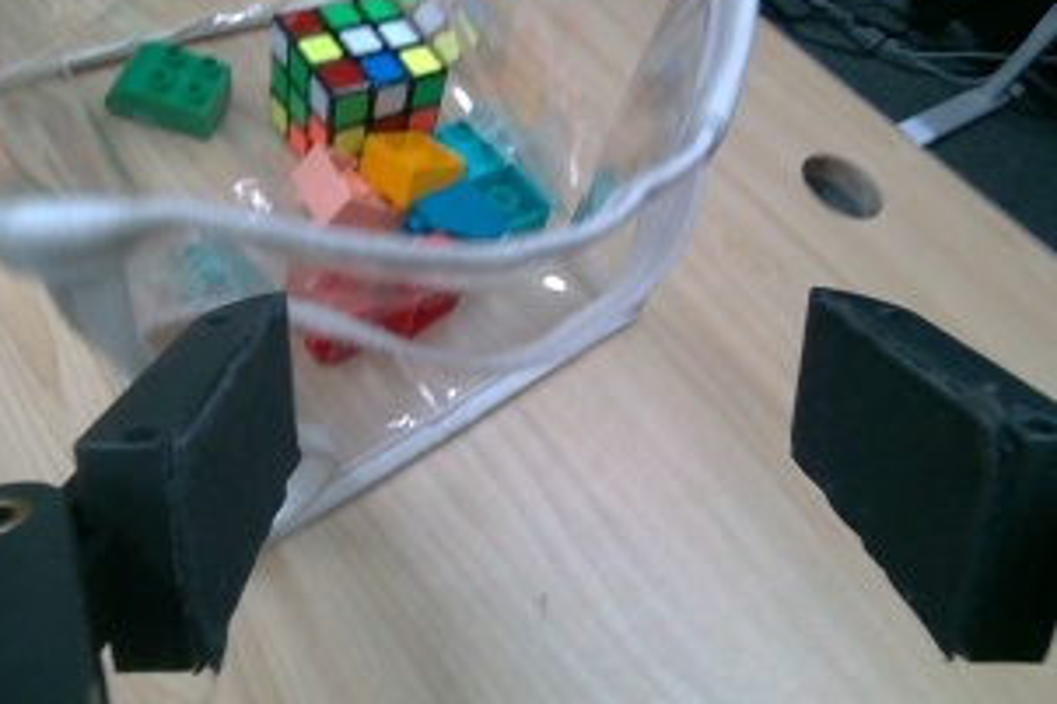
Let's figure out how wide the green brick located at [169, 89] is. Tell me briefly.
The real width of the green brick located at [169, 89] is roughly 44mm.
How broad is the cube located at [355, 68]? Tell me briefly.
The true width of the cube located at [355, 68] is 77mm.
